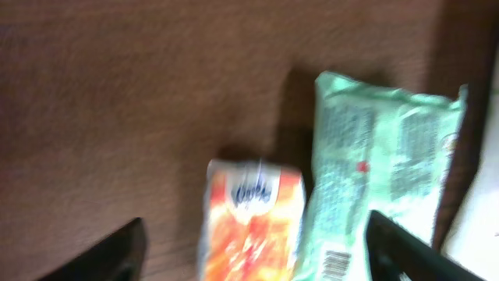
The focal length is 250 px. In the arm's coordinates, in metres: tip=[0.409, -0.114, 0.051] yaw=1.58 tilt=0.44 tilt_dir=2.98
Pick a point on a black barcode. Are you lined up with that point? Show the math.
Black barcode: pixel (335, 261)
Where the gripper would land: (243, 209)
Error right in the picture ~ 0.050 m
Error up in the picture ~ -0.030 m
Picture right, in the arm's axes = (cos(yaw), sin(yaw)) = (cos(1.58), sin(1.58)) = (-0.009, 1.000)
Picture up, in the arm's axes = (-sin(yaw), cos(yaw)) = (-1.000, -0.009)
Move = error right * picture right + error up * picture up = 0.050 * (-0.009, 1.000) + (-0.030) * (-1.000, -0.009) = (0.030, 0.050) m
Goal = tip + move = (0.409, -0.114) + (0.030, 0.050) = (0.439, -0.064) m
Length of the move = sqrt(0.030**2 + 0.050**2) = 0.058 m
Lined up (within 0.02 m)? 0.058 >= 0.02, so no
